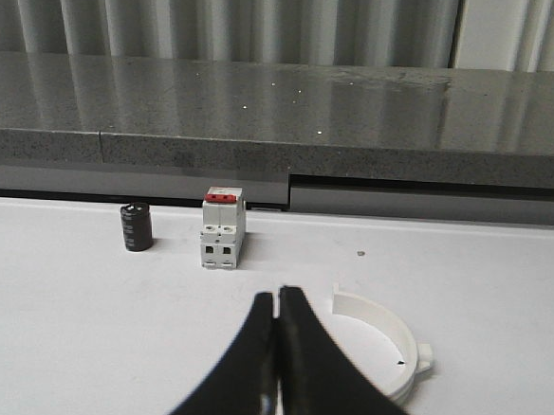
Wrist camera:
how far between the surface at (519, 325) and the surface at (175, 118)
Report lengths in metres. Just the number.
0.467
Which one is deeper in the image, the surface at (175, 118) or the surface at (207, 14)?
surface at (207, 14)
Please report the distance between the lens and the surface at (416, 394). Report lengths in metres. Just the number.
0.343
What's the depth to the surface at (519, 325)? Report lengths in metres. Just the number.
0.413
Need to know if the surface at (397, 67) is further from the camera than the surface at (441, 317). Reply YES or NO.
YES.
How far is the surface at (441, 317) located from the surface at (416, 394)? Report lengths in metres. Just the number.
0.097
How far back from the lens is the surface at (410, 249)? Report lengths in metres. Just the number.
0.523
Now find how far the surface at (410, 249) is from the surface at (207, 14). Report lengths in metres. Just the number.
0.808
